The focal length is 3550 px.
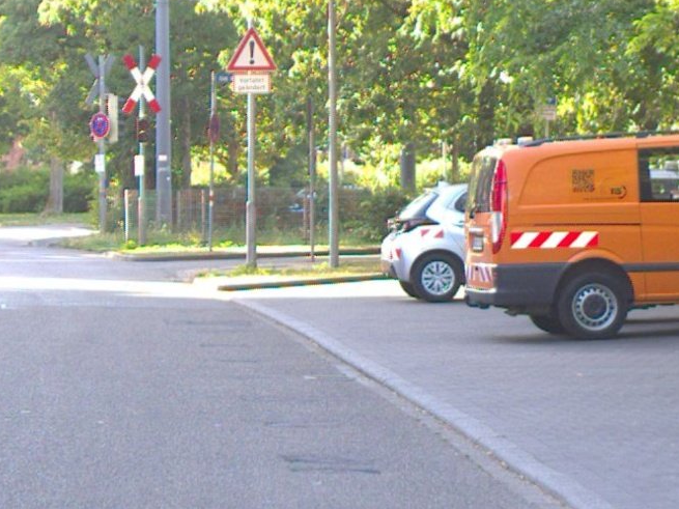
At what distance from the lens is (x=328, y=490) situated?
58.8 ft

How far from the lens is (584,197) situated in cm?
3413

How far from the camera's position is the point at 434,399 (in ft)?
85.9

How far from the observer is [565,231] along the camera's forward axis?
1341 inches

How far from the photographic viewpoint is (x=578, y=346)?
104ft

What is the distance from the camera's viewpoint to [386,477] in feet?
62.2
